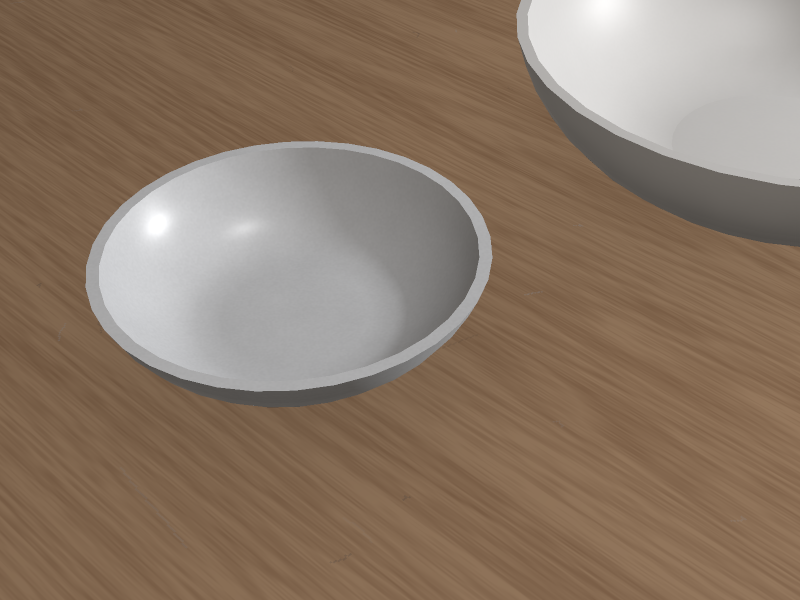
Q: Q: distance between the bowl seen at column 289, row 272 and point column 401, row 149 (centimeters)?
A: Approximately 6.8cm
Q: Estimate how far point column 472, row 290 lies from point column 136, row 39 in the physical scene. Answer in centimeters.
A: Approximately 19.7cm
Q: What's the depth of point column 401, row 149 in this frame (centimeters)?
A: Approximately 36.9cm
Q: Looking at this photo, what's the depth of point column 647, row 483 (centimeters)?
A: Approximately 26.7cm
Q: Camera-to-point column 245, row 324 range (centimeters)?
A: Approximately 30.4cm
